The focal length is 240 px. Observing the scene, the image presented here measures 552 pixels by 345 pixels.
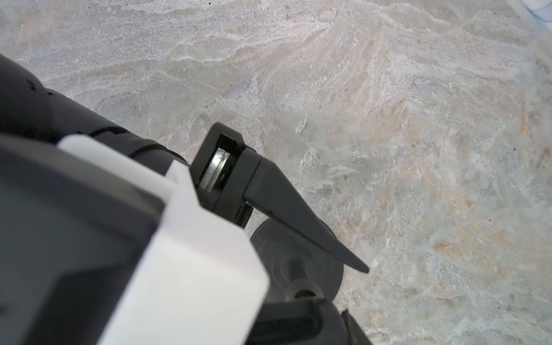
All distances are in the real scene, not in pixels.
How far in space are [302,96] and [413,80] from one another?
148 millimetres

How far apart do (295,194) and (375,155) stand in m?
0.223

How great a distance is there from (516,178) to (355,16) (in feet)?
0.939

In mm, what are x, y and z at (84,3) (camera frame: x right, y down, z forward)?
(-244, -201, 332)

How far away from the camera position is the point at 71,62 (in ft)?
1.044

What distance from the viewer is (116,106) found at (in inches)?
12.18

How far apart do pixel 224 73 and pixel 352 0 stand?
0.197 metres

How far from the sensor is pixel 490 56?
330 mm

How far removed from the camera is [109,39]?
324 millimetres

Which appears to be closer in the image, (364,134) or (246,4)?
(364,134)

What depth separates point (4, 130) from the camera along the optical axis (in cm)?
9.1

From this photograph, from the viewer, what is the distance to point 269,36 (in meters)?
0.328

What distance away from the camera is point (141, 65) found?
31.9cm

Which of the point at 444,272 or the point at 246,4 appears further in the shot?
the point at 246,4

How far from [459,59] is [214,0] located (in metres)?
0.333

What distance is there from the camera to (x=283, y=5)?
1.102ft

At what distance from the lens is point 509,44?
1.094 feet

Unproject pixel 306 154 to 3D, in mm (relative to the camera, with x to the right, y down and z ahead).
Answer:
(38, -19, 303)

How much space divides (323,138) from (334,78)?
7.7cm

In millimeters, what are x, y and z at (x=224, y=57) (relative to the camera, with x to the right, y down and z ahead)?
(-66, -136, 322)

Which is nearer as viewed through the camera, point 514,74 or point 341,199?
point 341,199
